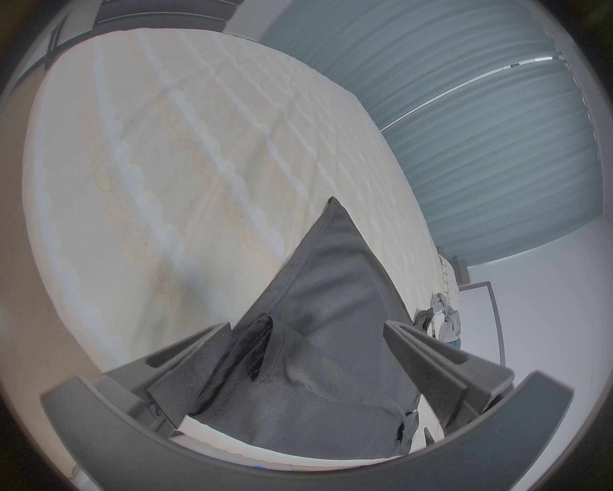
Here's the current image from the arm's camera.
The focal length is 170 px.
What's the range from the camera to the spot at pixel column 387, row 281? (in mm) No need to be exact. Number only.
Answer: 283
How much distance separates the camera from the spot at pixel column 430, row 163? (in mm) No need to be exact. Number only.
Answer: 1153
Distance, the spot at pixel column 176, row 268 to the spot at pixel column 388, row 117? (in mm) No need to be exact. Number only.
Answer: 1708
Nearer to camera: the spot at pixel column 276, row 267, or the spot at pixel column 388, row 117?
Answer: spot at pixel column 276, row 267
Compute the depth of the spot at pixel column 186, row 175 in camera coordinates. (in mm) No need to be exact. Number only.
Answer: 110
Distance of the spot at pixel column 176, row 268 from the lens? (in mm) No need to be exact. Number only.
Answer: 94
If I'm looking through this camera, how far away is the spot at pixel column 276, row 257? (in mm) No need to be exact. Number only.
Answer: 153
